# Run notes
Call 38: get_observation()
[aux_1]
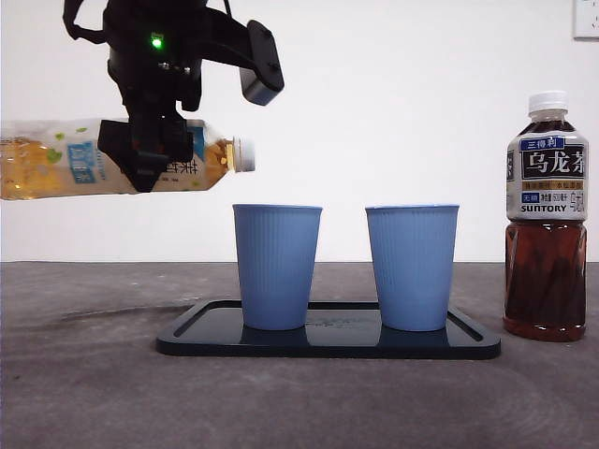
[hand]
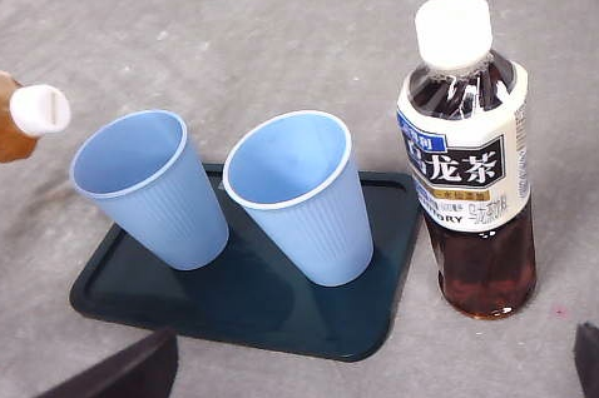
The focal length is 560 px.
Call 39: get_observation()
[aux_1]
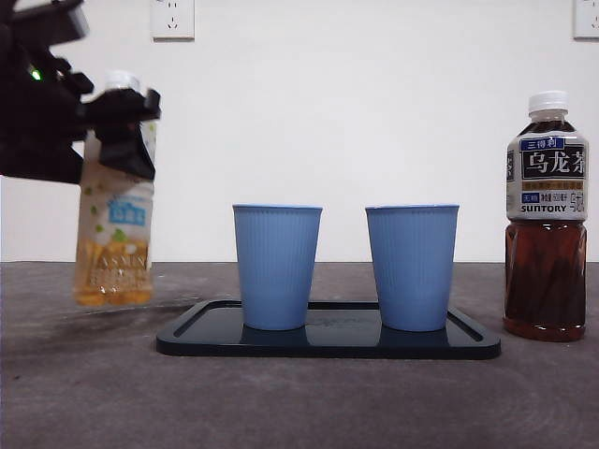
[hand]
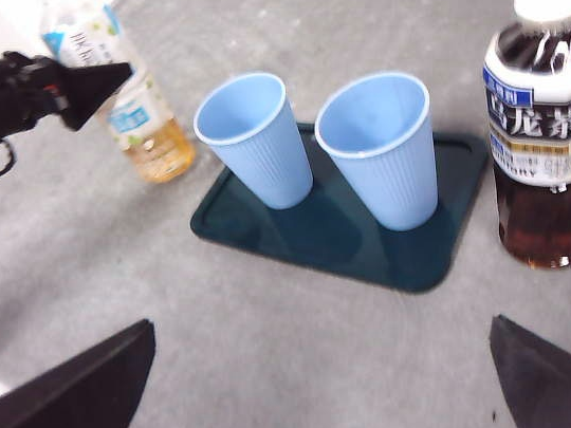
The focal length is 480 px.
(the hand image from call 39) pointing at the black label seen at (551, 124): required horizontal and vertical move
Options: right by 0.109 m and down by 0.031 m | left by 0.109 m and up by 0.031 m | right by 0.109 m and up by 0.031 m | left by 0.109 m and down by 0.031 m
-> right by 0.109 m and up by 0.031 m
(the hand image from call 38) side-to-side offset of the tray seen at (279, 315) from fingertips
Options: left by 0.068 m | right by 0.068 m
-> left by 0.068 m
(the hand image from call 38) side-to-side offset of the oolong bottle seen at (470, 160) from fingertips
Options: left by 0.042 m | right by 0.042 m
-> right by 0.042 m
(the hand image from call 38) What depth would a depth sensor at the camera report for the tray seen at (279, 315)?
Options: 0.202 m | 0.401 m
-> 0.401 m
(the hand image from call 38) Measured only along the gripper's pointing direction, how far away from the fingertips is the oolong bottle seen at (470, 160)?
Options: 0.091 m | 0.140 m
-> 0.140 m
